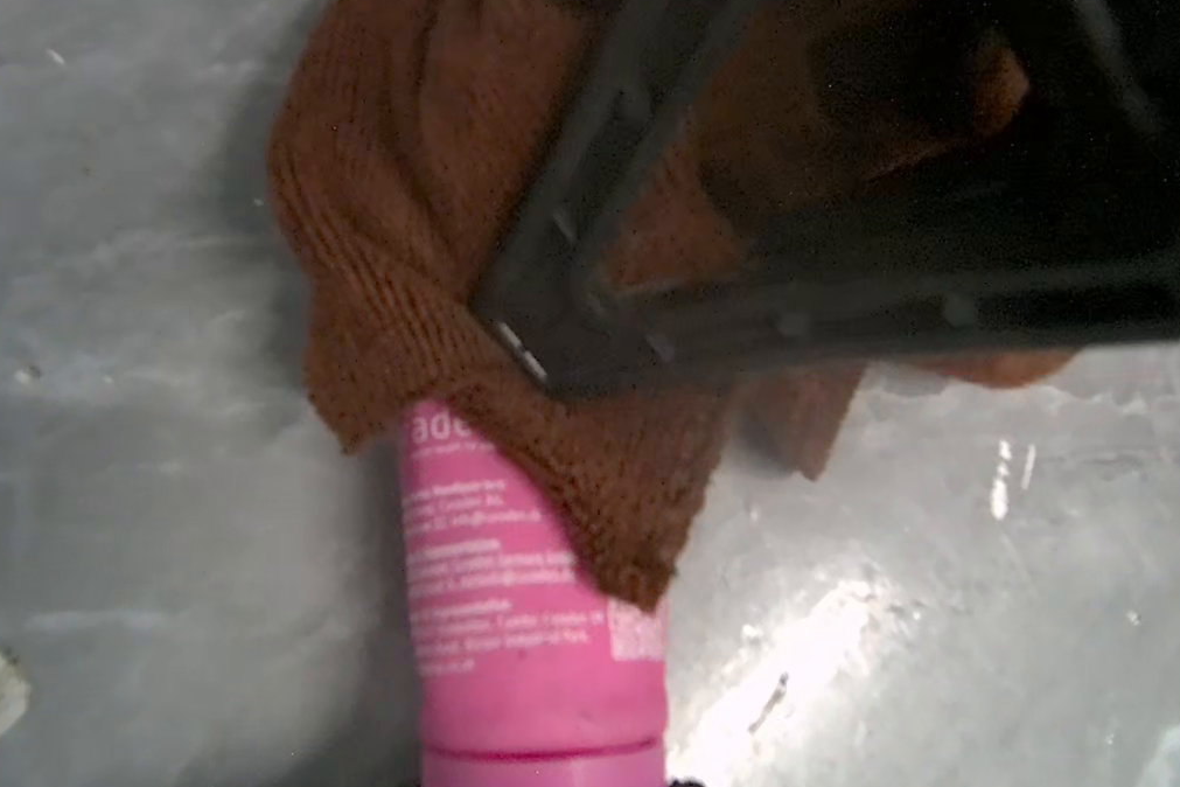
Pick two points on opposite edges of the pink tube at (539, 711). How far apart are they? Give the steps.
Real span: about 2.8 cm
Edge pixels: (421, 716), (665, 706)
Span in pixels = sqrt((665 - 421)^2 + (716 - 706)^2) = 244 px
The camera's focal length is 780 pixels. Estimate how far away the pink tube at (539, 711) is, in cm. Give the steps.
Distance = focal length * real span / span in pixels = 780 * 2.8 / 244 = 9.0 cm
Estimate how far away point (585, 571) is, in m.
0.091
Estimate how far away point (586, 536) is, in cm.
9.1
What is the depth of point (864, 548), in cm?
12.1
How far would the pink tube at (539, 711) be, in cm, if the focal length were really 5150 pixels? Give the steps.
Distance = focal length * real span / span in pixels = 5150 * 2.8 / 244 = 59.1 cm
